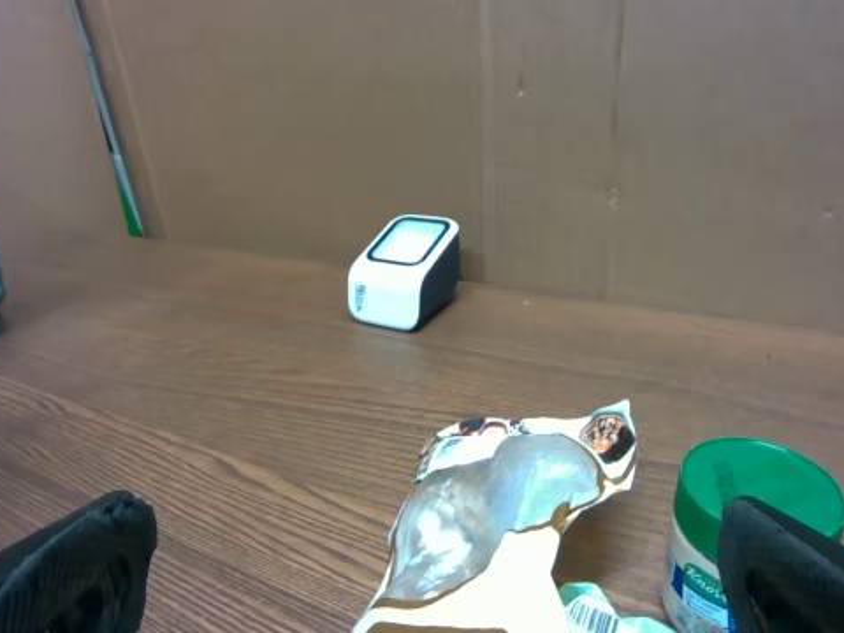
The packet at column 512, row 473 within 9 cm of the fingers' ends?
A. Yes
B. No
B
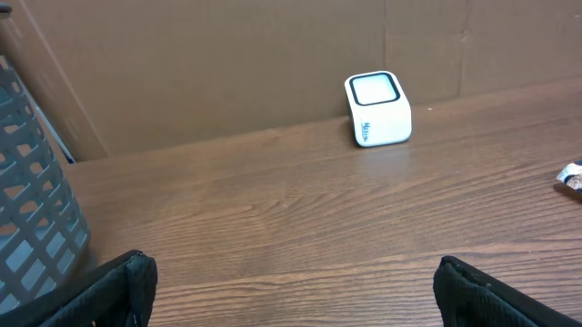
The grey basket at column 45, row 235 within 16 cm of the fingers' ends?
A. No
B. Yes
A
